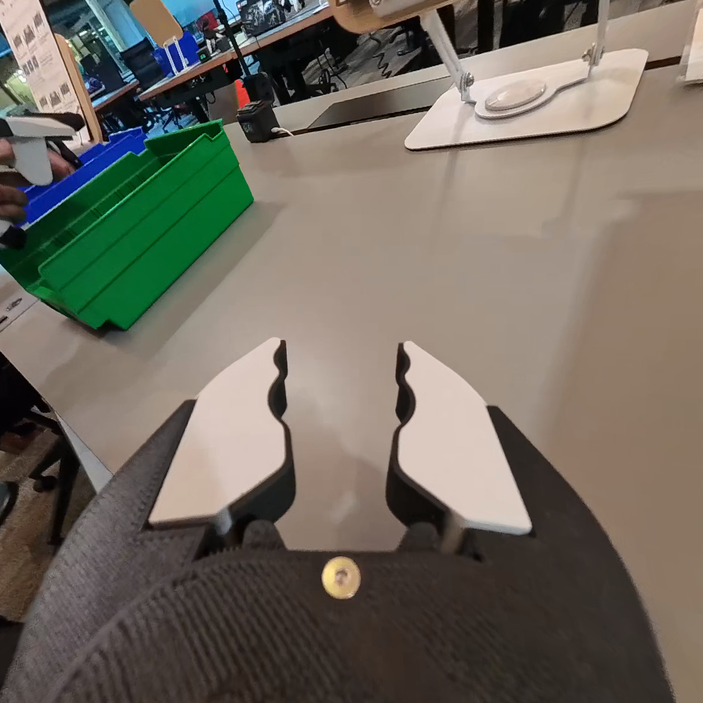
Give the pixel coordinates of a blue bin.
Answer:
(90, 167)

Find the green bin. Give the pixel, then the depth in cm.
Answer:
[138, 236], 35.6 cm

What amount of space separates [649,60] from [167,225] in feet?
1.837

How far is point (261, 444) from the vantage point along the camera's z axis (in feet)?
0.254

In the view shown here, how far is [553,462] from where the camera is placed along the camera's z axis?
0.158 m

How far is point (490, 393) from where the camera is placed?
189 mm

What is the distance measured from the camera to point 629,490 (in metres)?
0.143

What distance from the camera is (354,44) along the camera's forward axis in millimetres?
2891

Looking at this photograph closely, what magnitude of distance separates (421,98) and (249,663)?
2.115 ft

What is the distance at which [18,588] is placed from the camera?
102.9 cm

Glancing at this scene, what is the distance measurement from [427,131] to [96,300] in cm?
44.7

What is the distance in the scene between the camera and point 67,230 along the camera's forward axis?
17.65 inches

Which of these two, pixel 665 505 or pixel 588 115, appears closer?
pixel 665 505

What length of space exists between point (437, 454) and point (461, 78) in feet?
1.682

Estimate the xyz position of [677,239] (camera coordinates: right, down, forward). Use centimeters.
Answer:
(20.9, -7.1, 21.1)

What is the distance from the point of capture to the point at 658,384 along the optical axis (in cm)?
16.5

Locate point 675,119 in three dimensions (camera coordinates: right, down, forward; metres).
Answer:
(0.274, -0.196, 0.281)

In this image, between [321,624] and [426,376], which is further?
[426,376]
